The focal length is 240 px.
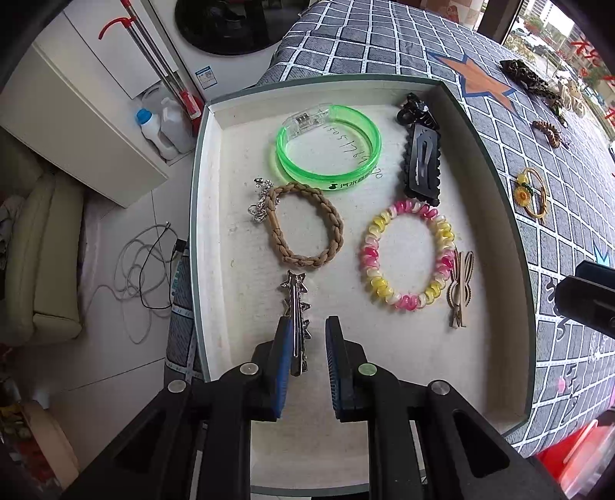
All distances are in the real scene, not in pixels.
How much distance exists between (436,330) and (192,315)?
16.9 cm

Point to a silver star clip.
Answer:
[296, 319]

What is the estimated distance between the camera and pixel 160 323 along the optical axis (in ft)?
2.365

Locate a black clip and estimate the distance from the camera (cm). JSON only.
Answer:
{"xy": [419, 153], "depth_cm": 15.6}

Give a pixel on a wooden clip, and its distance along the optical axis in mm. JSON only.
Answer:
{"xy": [459, 289], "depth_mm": 141}

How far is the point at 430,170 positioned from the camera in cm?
15.2

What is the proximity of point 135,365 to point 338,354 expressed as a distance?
3.326ft

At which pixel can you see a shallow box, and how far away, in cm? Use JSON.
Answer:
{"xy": [474, 186], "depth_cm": 14.8}

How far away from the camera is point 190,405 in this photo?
61mm

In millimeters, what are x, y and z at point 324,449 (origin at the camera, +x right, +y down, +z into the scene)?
(10, 131, 128)

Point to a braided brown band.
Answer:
[305,227]

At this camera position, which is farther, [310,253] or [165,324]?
[165,324]

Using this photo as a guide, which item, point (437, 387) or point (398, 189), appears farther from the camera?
point (398, 189)

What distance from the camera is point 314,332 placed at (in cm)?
14.4

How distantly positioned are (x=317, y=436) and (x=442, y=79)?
0.378 m

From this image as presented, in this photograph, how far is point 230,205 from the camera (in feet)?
0.546

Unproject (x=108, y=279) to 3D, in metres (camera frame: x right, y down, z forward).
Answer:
(-0.900, 0.076, 0.773)

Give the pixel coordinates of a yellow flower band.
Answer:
(533,193)

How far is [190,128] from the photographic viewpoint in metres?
0.737

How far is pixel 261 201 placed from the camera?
0.530 ft

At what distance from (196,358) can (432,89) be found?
0.298 m

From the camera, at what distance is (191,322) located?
0.496 ft

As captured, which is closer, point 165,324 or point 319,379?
point 319,379
